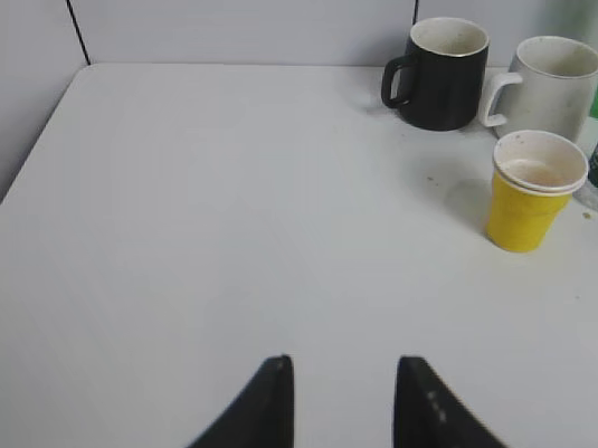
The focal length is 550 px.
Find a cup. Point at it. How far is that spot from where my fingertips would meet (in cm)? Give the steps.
Where the fingertips would meet: pixel (343, 411), depth ~ 12.0 cm
Cup: pixel (440, 67), depth ~ 54.3 cm
Forward = object depth - fingertip depth = 54.3 - 12.0 = 42.3 cm
Right of the fingertips ~ 10.6 cm
Down from the fingertips ~ -21.5 cm
Total distance = sqrt(forward**2 + right**2 + down**2) = sqrt(42.3**2 + 10.6**2 + (-21.5)**2) = 48.6 cm
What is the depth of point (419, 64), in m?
0.552
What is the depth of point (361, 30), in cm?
64.9
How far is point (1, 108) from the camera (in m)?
0.536
